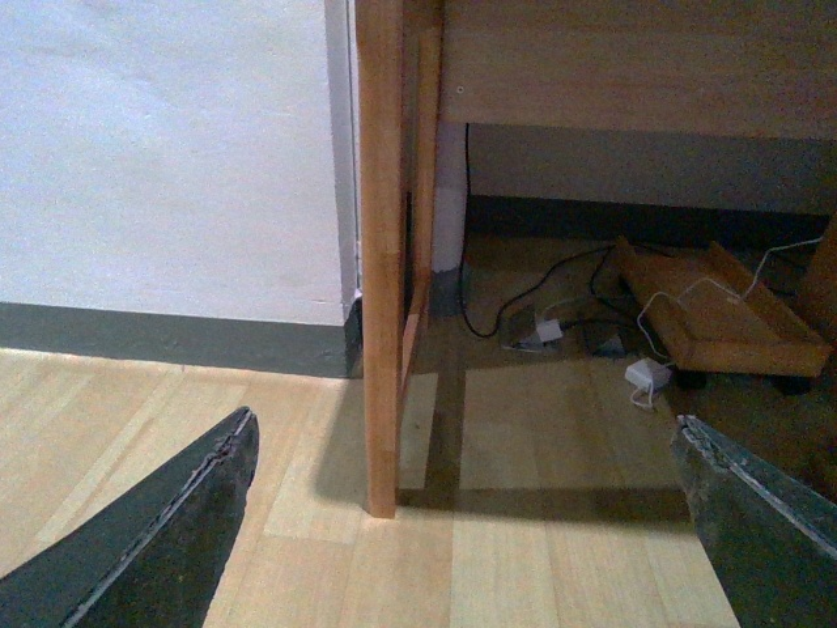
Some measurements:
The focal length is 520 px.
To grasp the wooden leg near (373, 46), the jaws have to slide left.
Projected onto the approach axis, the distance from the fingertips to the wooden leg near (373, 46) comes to 14.8 in.
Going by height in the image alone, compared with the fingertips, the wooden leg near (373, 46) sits higher.
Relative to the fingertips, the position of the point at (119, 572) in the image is lower.
